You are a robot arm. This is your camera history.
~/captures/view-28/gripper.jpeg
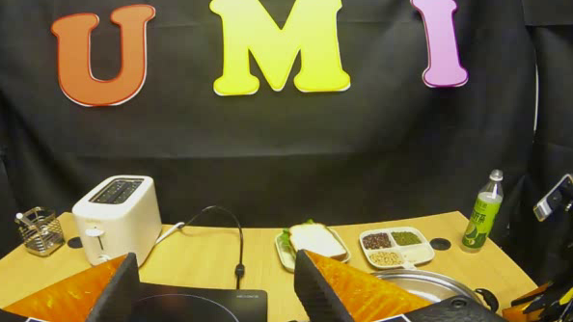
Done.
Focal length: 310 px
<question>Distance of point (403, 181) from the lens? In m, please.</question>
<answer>around 0.835 meters</answer>
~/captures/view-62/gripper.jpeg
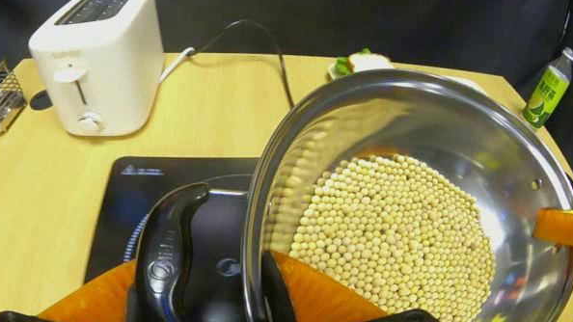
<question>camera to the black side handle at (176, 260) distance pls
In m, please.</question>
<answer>around 0.104 meters</answer>
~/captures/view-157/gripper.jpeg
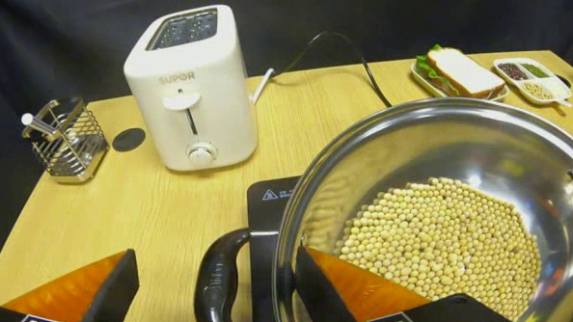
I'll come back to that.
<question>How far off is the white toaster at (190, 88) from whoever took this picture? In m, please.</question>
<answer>around 0.264 meters</answer>
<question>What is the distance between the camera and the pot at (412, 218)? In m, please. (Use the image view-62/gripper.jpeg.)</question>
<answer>around 0.206 meters</answer>
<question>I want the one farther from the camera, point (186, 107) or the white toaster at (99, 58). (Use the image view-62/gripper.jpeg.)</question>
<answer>point (186, 107)</answer>
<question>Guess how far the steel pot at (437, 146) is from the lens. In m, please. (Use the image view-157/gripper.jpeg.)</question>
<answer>around 0.245 meters</answer>
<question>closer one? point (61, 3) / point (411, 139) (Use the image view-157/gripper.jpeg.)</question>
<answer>point (411, 139)</answer>
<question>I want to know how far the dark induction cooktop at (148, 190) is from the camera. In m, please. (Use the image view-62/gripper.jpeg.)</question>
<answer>around 0.246 meters</answer>
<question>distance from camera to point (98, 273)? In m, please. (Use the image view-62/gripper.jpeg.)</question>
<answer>around 0.189 meters</answer>
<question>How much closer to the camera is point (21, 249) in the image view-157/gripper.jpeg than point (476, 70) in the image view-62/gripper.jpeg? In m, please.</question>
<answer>0.451 meters</answer>
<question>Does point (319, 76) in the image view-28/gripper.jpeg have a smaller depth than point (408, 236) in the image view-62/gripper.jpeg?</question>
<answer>no</answer>
